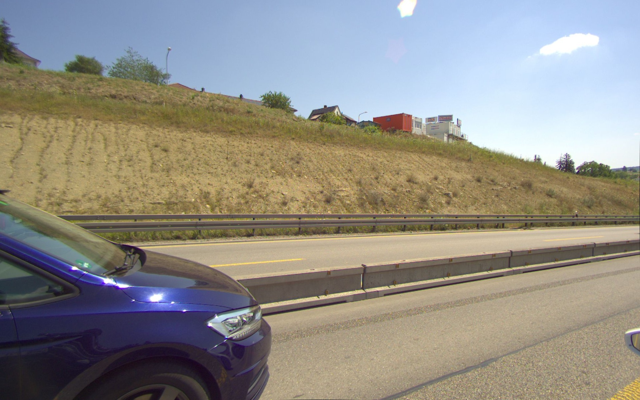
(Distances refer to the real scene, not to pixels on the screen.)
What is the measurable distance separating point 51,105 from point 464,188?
101 ft

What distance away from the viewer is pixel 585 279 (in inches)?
259

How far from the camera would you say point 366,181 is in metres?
24.1

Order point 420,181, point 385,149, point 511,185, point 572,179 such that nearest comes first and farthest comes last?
point 420,181, point 385,149, point 511,185, point 572,179

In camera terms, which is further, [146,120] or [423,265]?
[146,120]

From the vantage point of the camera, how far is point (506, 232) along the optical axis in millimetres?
16451

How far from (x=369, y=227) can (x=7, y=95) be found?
20.7m

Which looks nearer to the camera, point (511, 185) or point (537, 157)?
point (511, 185)

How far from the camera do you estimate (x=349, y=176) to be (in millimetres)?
23965

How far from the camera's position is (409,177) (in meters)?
27.4

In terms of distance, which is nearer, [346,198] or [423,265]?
[423,265]

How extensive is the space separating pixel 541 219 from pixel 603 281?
20.4 metres

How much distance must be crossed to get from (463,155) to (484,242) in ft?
93.7

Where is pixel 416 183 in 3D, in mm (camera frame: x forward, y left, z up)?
(27039, -7721, 1517)

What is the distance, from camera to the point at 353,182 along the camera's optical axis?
23.3 metres

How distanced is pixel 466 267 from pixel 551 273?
2.17m

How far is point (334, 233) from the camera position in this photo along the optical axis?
1357cm

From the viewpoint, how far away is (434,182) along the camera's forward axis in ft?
93.5

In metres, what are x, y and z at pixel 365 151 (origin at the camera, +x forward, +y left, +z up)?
(29.11, -3.84, 4.35)

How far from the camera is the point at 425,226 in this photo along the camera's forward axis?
57.9ft

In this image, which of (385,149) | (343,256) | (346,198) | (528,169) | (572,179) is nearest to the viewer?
(343,256)

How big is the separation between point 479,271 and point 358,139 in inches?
1002

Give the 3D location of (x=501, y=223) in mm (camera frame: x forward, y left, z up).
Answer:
(21562, -11778, -1337)
